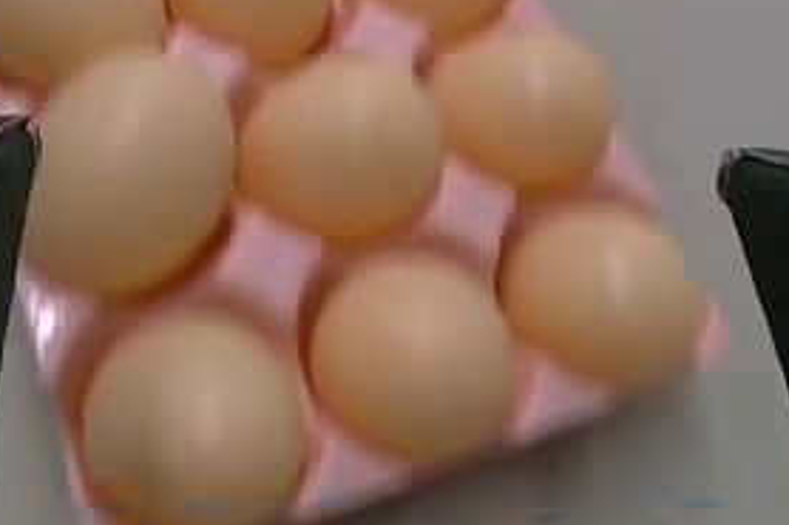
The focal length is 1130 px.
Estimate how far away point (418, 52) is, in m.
0.265
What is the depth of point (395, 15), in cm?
26.7
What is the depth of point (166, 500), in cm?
18.4
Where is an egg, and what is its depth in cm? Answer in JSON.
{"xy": [134, 163], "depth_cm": 20.6}
